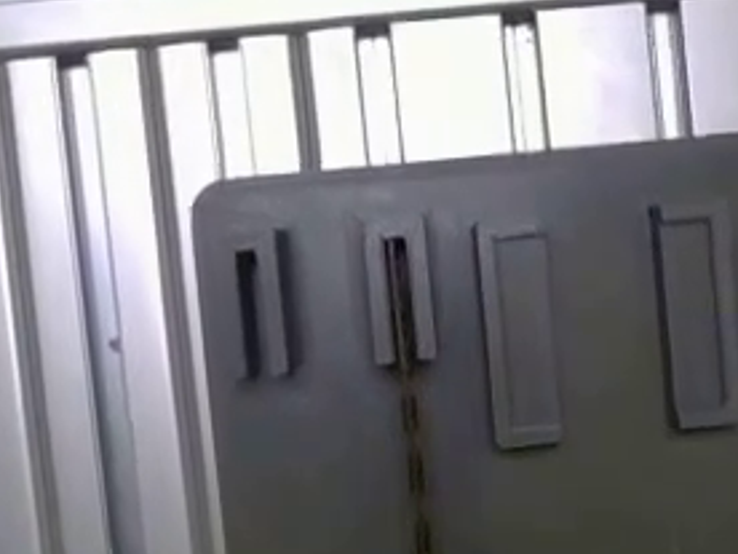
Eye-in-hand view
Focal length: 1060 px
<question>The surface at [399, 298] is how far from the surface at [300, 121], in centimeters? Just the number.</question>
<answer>5.6</answer>
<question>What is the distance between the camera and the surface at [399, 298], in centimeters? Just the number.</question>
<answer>26.3</answer>
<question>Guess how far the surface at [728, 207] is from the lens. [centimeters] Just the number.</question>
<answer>26.6</answer>
